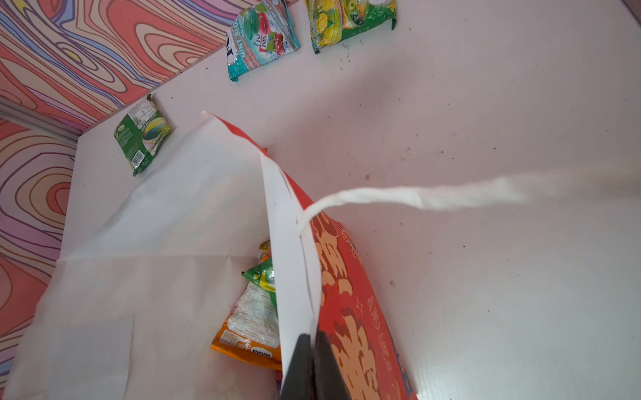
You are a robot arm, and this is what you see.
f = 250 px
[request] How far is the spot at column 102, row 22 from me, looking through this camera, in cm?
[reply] Looks like 50.3 cm.
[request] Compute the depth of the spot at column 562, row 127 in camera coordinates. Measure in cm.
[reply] Estimated at 29.0 cm.
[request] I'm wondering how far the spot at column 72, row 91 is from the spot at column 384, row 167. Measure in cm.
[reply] Close to 82.0 cm.
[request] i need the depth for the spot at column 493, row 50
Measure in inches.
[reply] Around 13.3 in.
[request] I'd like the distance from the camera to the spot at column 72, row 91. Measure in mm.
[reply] The camera is 623 mm from the spot at column 72, row 91.
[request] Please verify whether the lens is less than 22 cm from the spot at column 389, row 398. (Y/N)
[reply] Y.
